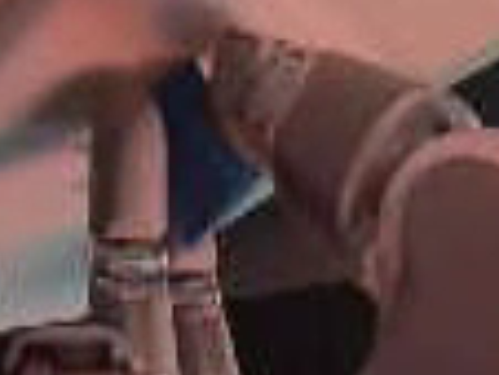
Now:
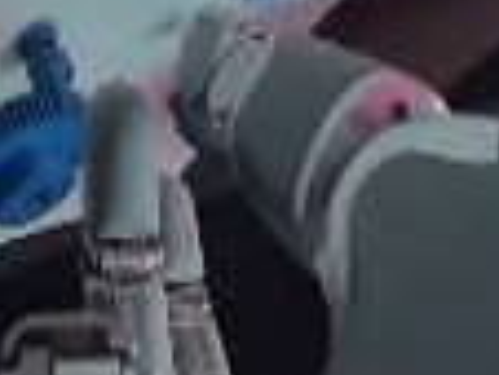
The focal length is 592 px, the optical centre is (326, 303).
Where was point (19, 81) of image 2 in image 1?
out of view
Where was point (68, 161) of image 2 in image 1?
out of view
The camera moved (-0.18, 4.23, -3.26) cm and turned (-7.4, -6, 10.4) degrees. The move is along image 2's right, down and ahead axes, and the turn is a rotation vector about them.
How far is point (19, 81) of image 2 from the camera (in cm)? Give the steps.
Match in image 1: out of view, so can't triangulate
Depth by eye ≈ 17.5 cm
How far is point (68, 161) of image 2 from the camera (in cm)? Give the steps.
Match in image 1: out of view, so can't triangulate
Depth by eye ≈ 20.5 cm
